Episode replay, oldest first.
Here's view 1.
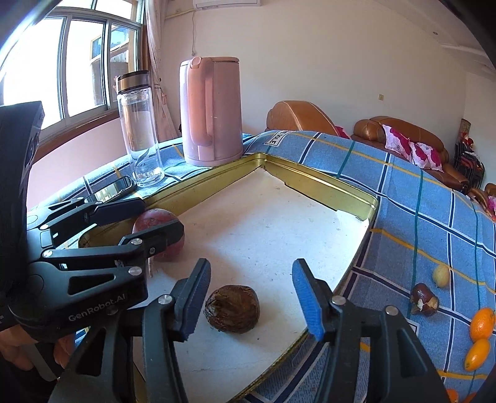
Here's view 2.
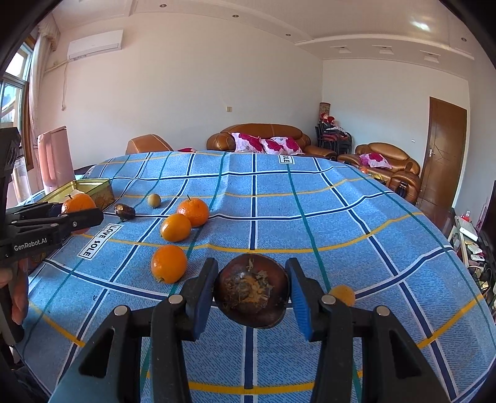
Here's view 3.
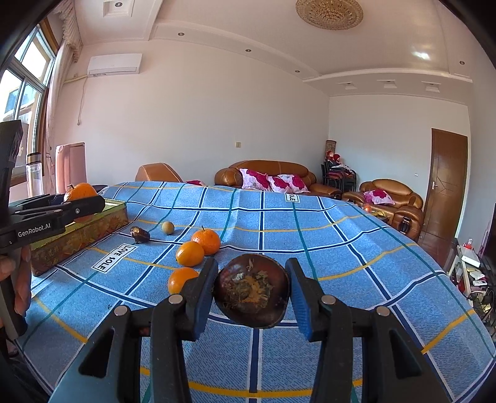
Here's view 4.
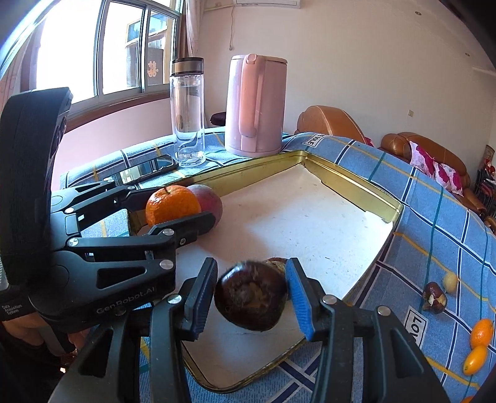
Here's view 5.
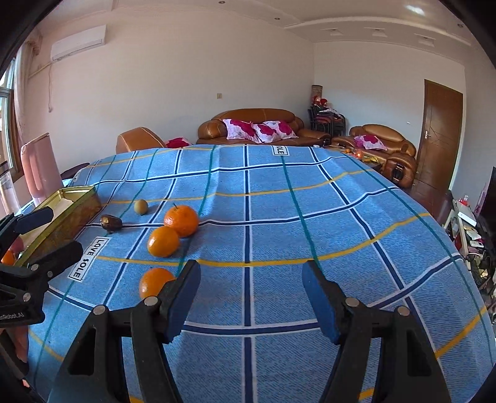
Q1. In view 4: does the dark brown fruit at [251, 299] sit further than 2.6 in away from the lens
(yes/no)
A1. yes

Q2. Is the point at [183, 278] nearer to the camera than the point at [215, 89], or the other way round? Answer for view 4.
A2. Looks like the point at [183, 278].

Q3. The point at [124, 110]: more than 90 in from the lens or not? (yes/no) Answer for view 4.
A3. no

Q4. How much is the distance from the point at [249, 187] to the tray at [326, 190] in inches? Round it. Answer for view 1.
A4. They're about 4 in apart.

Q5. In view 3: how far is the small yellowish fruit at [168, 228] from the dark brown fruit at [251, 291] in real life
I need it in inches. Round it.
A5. About 12 in, straight-line.

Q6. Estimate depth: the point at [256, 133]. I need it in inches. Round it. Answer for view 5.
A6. Maybe 96 in.

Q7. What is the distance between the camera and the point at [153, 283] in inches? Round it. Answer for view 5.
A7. Looks like 6 in.

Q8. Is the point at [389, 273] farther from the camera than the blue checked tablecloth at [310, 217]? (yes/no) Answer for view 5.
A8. no

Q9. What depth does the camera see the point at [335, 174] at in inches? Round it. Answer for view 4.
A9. Looks like 11 in.

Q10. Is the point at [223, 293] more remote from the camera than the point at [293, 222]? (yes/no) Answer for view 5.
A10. no

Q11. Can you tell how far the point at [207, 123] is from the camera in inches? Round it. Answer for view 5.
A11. 97 in from the camera.

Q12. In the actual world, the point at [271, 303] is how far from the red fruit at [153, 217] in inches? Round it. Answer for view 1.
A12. Estimated: 5 in.

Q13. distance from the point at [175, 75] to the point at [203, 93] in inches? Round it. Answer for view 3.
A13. Estimated: 22 in.

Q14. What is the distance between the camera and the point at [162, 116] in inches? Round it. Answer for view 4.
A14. 56 in or so.

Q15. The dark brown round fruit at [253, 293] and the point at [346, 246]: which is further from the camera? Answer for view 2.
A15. The point at [346, 246] is deeper.

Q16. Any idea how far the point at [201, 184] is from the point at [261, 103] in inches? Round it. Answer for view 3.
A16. I'd say 77 in.

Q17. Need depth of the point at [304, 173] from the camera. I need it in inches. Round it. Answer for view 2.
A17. 16 in or so.

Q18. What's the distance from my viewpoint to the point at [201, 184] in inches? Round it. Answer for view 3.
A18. The depth is 90 in.

